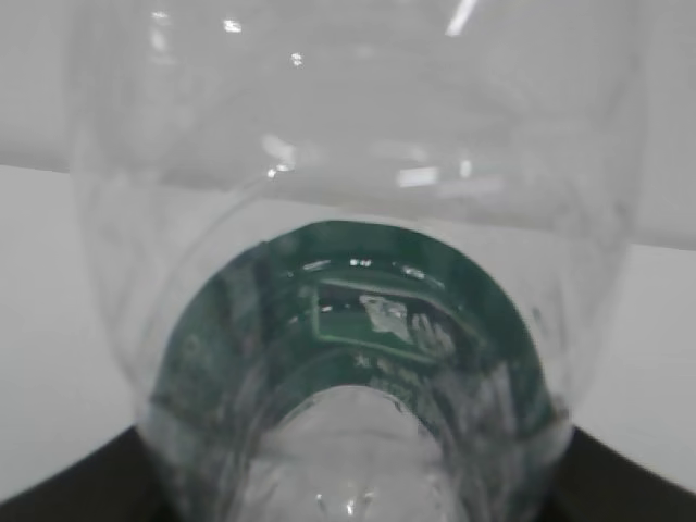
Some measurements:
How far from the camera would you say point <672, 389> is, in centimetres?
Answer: Close to 25.7 cm.
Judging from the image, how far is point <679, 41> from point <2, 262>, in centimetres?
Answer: Around 44.6 cm.
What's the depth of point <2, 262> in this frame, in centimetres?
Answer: It's roughly 33.8 cm from the lens.
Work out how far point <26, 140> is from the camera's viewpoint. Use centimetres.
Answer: It's 44.5 cm away.
